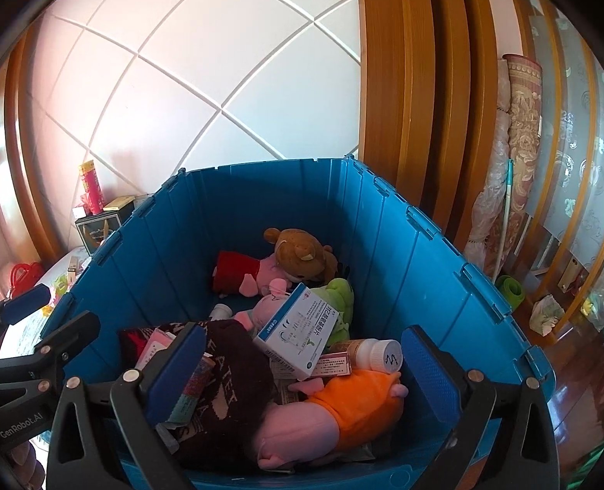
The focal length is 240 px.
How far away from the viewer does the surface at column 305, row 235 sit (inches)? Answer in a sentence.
The range from the camera to the surface at column 305, row 235 is 19.3in.
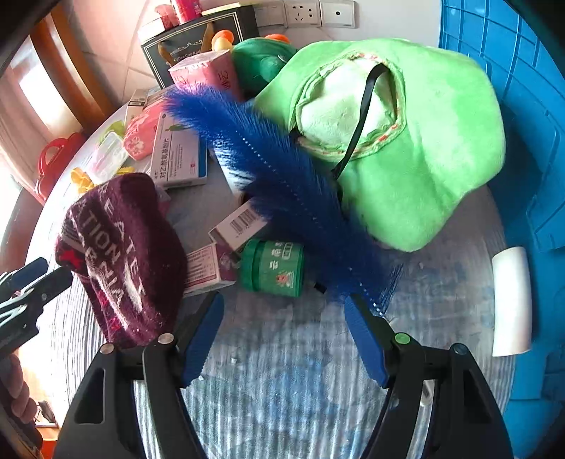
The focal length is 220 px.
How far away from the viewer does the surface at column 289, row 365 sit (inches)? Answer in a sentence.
The range from the camera to the surface at column 289, row 365 is 5.8in.
